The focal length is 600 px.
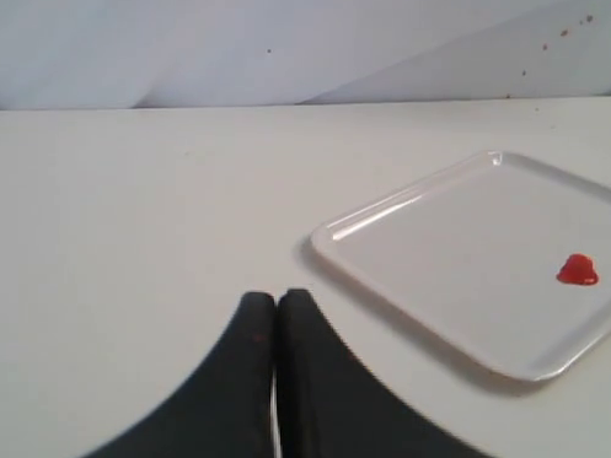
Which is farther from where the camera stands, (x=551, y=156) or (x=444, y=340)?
(x=551, y=156)

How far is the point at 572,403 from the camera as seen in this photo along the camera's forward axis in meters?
0.34

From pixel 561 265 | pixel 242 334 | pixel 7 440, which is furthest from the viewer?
pixel 561 265

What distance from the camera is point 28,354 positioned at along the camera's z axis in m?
0.36

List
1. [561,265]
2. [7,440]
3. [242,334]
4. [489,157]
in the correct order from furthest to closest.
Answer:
[489,157], [561,265], [7,440], [242,334]

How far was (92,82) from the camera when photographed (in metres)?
0.65

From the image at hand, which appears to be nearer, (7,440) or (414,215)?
(7,440)

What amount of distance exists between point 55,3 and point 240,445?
0.64 meters

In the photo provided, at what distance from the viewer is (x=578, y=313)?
395 mm

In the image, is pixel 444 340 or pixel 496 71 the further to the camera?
pixel 496 71

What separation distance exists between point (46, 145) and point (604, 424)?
523 millimetres

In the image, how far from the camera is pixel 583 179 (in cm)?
52.7

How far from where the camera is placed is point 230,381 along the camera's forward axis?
3.33 inches

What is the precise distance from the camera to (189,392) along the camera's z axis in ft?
0.27

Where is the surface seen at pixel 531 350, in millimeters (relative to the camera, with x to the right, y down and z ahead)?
(131, 70, 367)

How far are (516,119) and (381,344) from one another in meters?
0.38

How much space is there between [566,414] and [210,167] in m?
0.35

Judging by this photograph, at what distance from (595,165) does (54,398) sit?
48.3 cm

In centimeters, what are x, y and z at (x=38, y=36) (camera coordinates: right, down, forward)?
(-28.0, -20.3, 61.6)

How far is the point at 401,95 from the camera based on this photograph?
2.264 feet

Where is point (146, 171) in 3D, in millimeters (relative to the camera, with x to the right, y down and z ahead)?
(-146, -53, 548)

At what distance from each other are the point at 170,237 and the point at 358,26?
326 mm

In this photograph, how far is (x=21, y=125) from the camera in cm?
63.2
